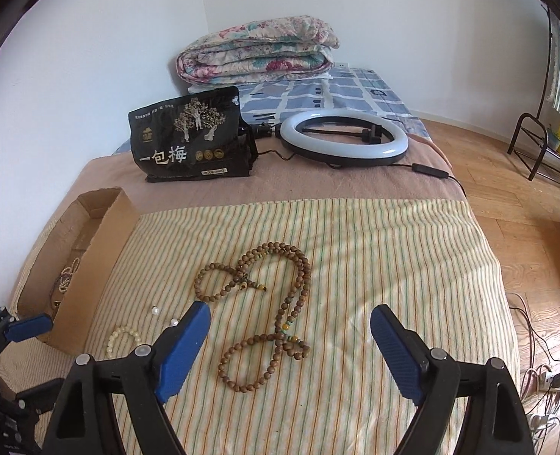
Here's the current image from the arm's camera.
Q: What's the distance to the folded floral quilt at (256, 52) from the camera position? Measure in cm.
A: 82.4cm
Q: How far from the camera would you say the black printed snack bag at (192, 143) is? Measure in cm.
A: 35.3cm
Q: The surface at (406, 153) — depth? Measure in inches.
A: 15.0in
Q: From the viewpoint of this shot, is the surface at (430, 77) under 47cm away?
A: Nope
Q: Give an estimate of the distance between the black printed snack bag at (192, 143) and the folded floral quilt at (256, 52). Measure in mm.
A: 796mm
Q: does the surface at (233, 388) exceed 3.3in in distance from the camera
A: Yep
